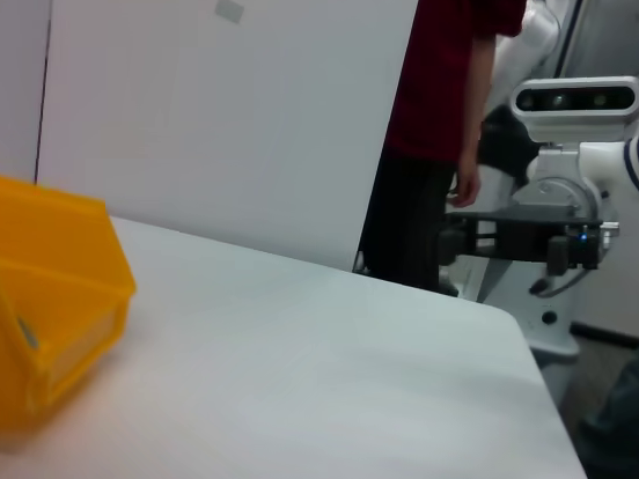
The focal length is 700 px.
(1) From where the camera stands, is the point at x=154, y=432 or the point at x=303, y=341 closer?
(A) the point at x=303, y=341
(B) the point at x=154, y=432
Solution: B
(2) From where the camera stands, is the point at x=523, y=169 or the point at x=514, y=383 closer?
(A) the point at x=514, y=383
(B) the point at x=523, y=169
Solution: A
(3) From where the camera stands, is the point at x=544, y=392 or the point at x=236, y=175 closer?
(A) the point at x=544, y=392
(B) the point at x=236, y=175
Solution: A
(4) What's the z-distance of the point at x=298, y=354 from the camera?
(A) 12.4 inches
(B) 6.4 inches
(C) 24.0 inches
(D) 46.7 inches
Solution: C
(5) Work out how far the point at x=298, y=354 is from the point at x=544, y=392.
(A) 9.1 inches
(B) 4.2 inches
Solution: A
